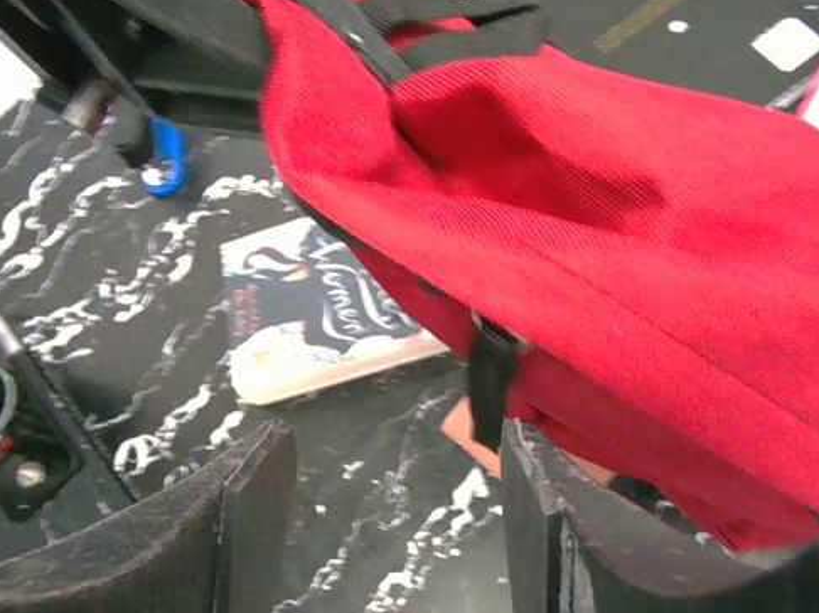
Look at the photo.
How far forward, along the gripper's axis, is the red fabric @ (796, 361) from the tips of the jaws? 1.0 cm
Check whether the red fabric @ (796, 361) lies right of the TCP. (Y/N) Y
